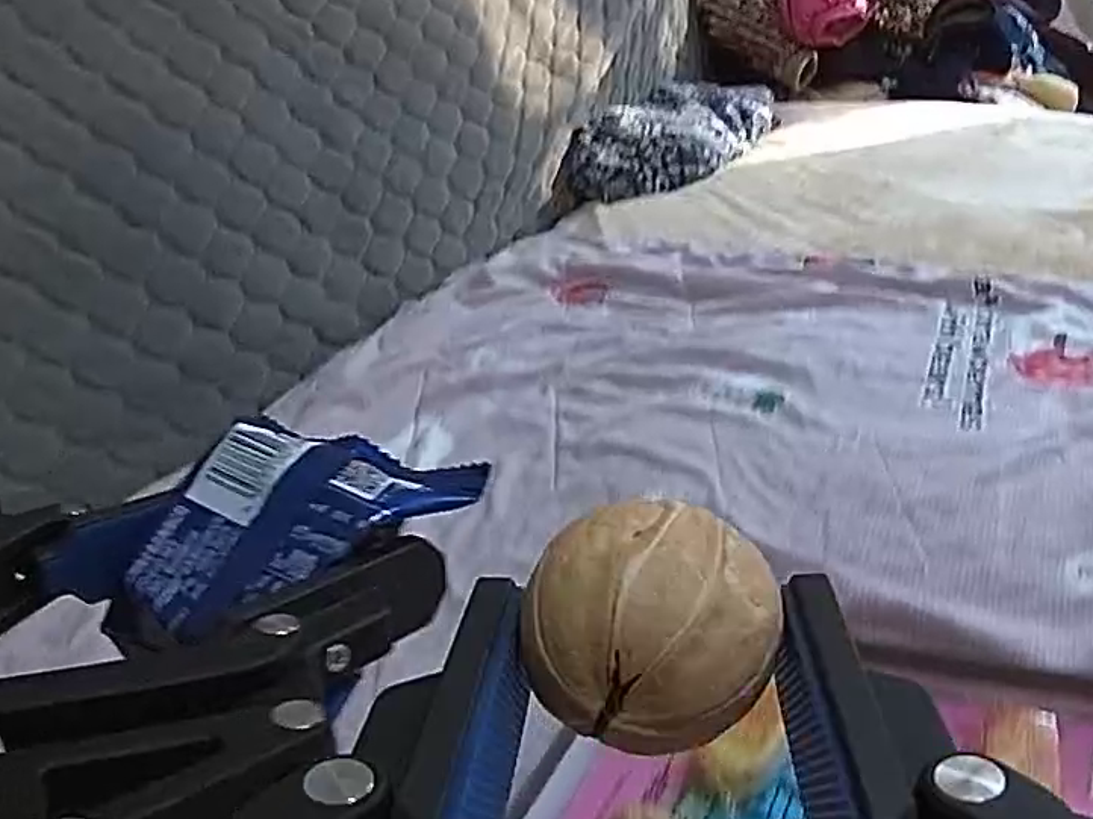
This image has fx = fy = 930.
Q: If the image is turned a quarter turn counterclockwise, does the round tan walnut end up higher or lower than the packet @ <271, 533>?
A: Higher.
Q: Which of the round tan walnut or the packet @ <271, 533> would come nearer the other if slid rightward in the camera's view?
A: The packet.
Q: Would it be incorrect to say the packet @ <271, 533> sits farther from the lens than the round tan walnut?
A: No.
